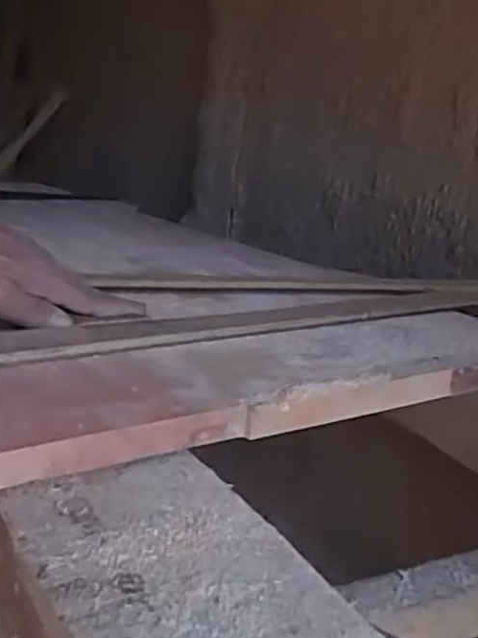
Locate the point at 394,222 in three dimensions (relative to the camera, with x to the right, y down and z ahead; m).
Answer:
(0.260, -0.164, 1.114)

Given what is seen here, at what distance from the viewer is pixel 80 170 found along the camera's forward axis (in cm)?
208.4

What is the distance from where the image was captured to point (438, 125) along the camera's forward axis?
1045 millimetres

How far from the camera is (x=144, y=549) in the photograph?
0.359 m

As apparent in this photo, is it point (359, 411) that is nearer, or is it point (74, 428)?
point (74, 428)

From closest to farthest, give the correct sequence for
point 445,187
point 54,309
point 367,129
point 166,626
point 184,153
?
point 166,626 → point 54,309 → point 445,187 → point 367,129 → point 184,153

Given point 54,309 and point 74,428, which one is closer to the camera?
point 74,428

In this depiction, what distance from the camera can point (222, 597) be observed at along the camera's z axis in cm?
33.0

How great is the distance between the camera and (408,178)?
1098 millimetres

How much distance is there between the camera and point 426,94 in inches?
42.66

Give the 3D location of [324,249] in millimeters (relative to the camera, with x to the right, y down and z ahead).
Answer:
(156, -128, 1218)

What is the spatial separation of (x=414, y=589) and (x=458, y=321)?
9.47 inches

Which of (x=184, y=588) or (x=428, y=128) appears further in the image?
(x=428, y=128)

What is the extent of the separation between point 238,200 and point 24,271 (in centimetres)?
102.5

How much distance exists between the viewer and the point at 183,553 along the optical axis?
0.360m

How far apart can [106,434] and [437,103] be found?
89.2cm

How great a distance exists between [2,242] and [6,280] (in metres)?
0.028

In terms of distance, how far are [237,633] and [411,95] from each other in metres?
1.004

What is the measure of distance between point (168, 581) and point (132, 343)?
0.203 meters

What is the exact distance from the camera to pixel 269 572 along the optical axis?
1.156ft

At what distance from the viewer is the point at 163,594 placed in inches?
12.91

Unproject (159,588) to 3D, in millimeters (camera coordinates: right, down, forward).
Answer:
(-37, 124, 331)

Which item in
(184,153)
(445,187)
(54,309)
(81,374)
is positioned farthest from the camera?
(184,153)
